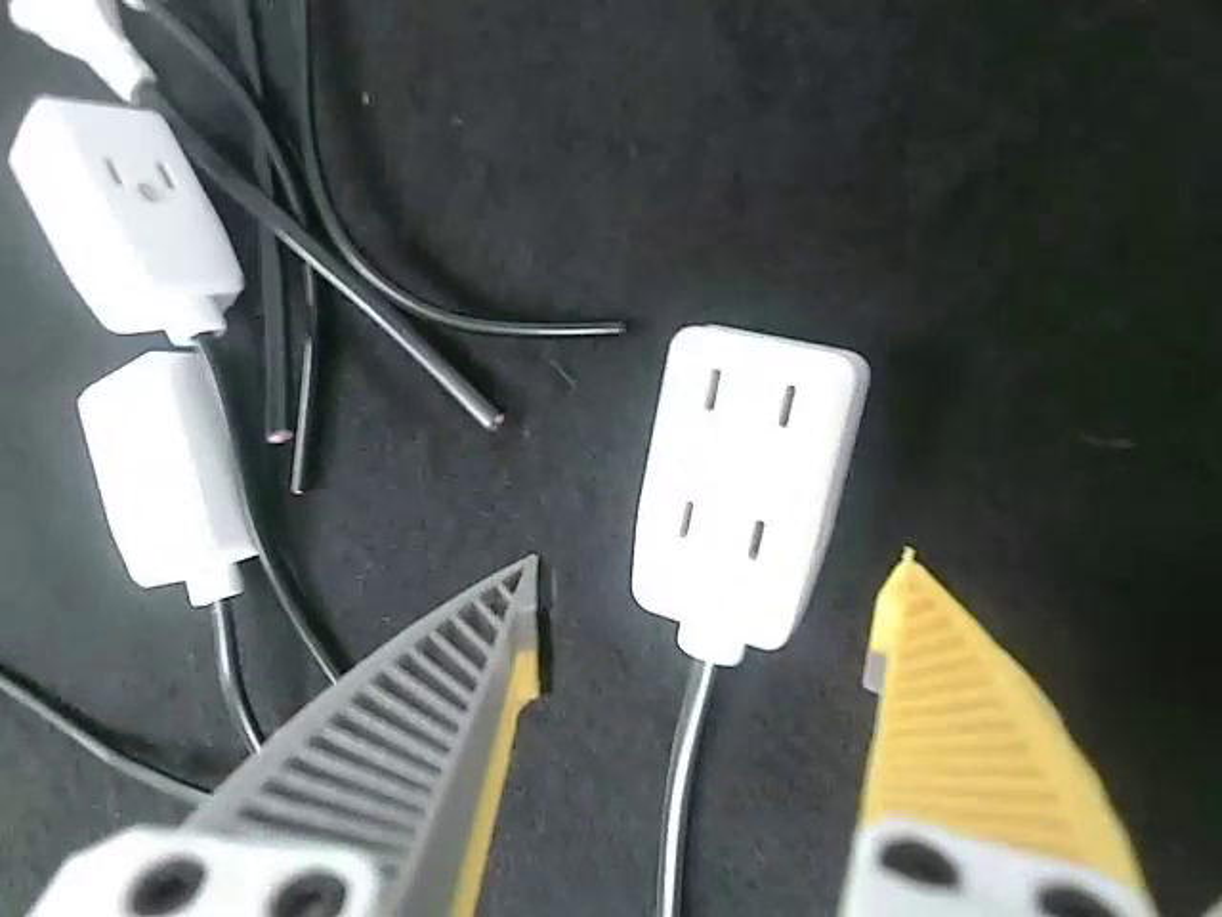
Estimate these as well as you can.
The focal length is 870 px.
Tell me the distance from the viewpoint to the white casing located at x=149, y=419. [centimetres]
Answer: Approximately 18.2 centimetres
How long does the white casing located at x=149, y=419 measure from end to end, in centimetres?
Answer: Approximately 5.5 centimetres
